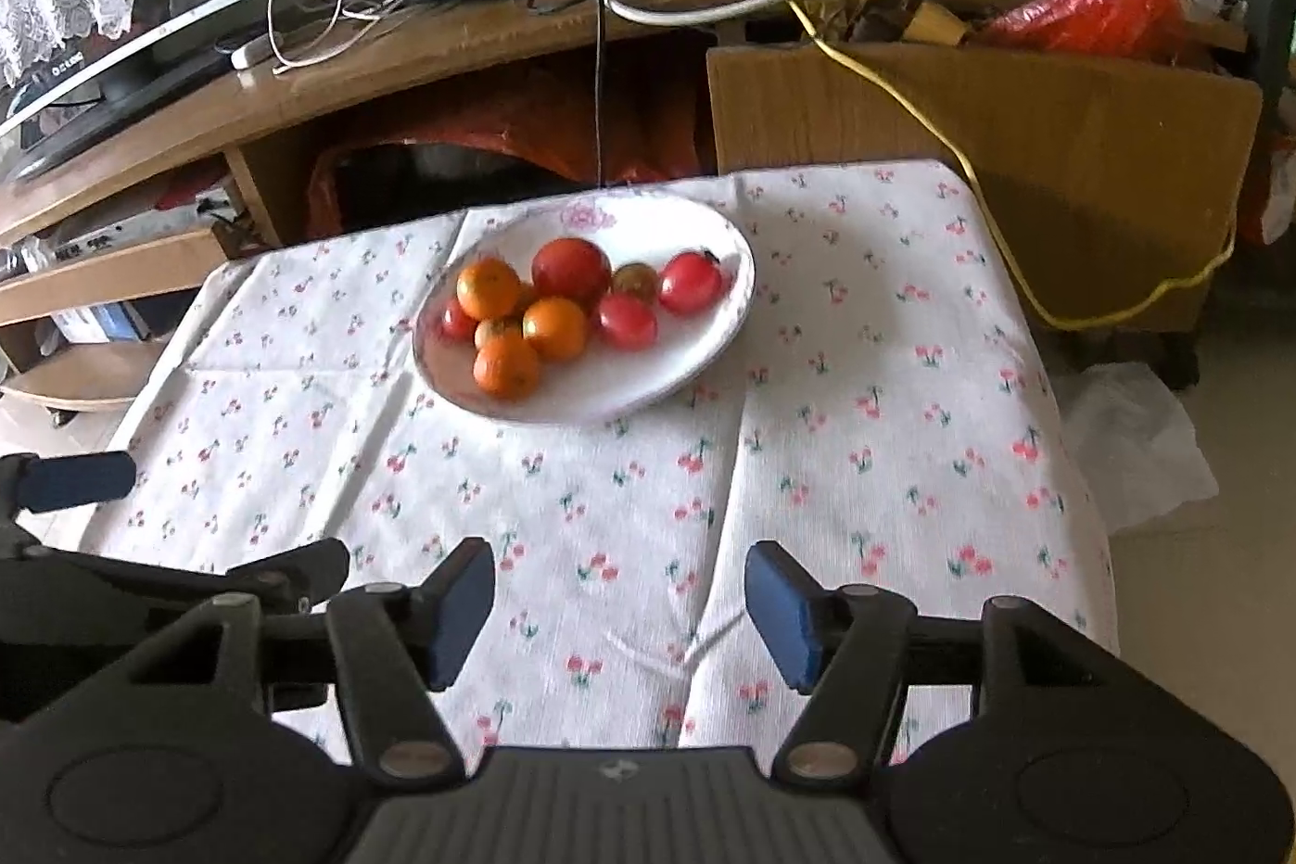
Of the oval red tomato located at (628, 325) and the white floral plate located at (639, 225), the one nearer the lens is the oval red tomato.
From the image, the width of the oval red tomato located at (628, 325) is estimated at 29 mm.
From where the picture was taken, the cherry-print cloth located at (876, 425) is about 294 mm away.
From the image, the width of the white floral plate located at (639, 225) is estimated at 178 mm.
